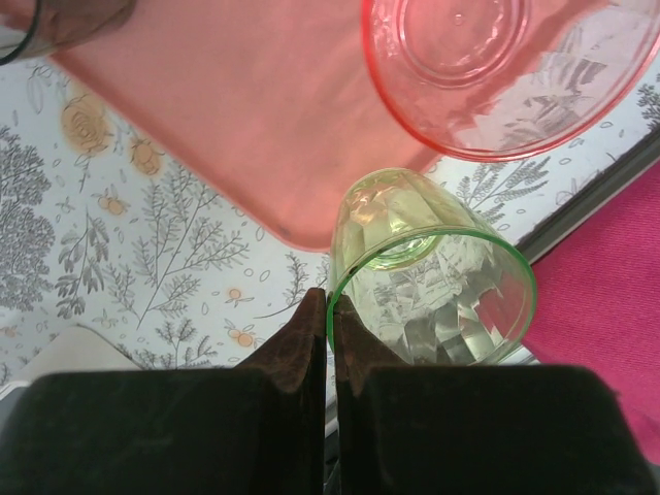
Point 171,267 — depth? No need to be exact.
Somewhere near 0.28 m.
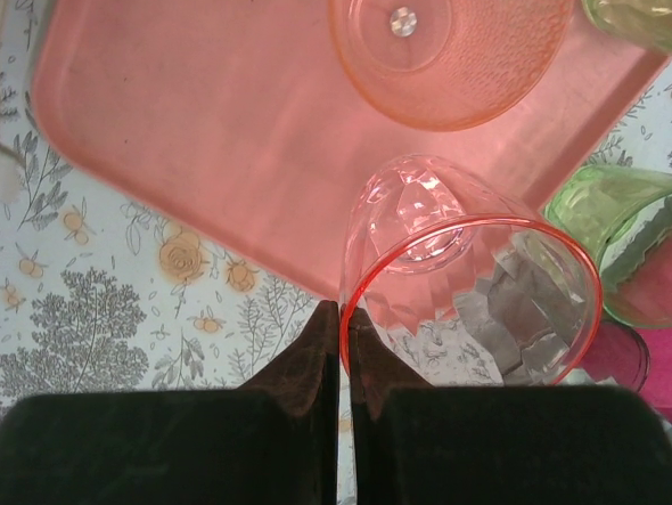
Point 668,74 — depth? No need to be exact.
Somewhere near 0.24 m.
